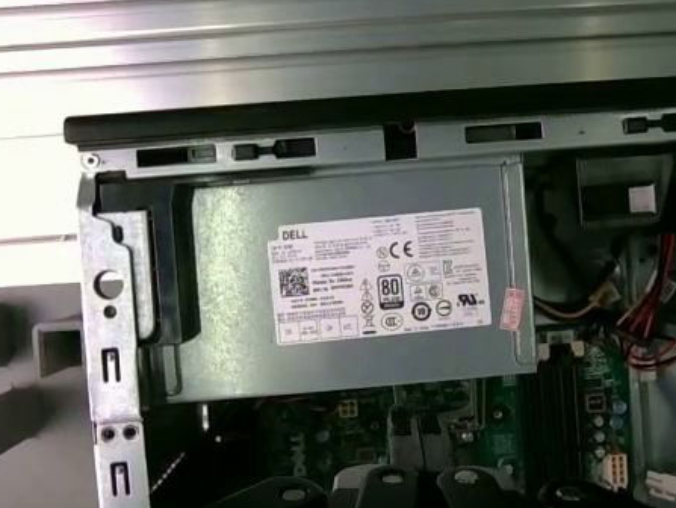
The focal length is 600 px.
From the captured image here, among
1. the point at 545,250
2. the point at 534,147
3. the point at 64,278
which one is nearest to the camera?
the point at 534,147

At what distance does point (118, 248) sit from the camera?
0.20 m

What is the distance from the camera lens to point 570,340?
1.125 feet

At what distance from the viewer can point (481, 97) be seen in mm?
201

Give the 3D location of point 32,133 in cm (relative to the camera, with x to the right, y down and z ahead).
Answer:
(-18.7, -7.4, 38.3)

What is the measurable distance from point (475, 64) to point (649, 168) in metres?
0.18

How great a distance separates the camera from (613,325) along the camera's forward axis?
1.053ft

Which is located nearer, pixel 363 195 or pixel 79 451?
pixel 363 195

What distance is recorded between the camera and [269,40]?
373 mm

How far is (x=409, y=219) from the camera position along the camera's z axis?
0.21m

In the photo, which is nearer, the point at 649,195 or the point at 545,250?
the point at 649,195

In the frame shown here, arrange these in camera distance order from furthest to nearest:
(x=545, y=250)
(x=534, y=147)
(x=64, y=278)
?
1. (x=64, y=278)
2. (x=545, y=250)
3. (x=534, y=147)

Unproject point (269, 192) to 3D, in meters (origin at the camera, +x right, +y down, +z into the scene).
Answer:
(-0.024, -0.022, 0.216)

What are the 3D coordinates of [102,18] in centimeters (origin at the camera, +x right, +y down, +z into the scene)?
(-14.5, -14.5, 37.9)

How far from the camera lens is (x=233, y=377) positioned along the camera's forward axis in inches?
8.62

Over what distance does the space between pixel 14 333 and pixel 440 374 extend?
286 millimetres

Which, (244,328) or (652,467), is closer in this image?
(244,328)

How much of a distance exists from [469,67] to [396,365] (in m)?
0.23

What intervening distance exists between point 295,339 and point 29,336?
238 mm

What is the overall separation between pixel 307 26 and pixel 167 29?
0.09 metres

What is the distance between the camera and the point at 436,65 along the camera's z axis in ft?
1.20

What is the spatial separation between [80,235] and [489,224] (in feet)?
0.46

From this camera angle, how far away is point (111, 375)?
206mm
